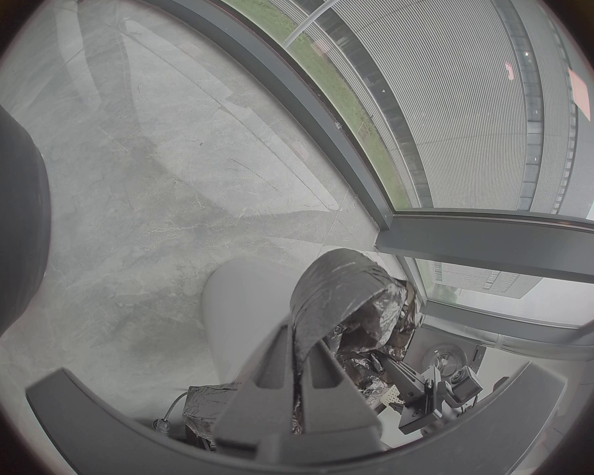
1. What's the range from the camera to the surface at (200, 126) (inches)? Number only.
9.4
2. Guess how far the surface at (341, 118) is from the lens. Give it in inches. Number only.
14.7
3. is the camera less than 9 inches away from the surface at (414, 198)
no
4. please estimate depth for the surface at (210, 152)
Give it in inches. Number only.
10.2
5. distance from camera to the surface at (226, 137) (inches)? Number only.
10.6
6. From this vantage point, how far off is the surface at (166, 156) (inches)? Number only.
8.6
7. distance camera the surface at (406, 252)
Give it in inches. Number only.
21.7
